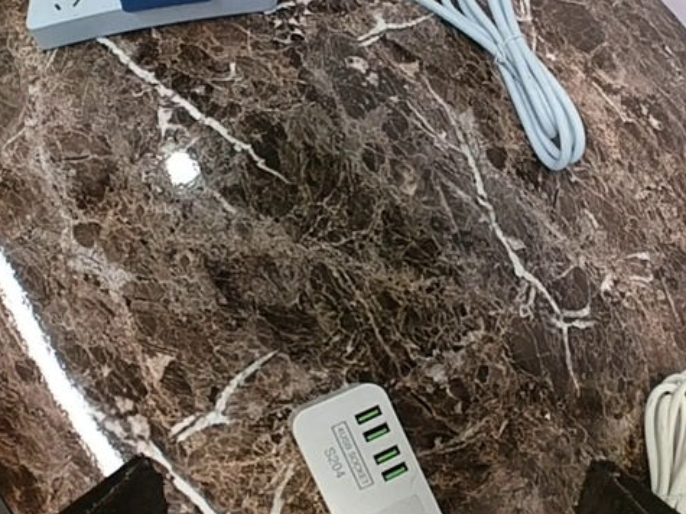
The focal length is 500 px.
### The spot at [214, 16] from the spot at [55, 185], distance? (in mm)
152 millimetres

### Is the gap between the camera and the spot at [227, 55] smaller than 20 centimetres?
Nope

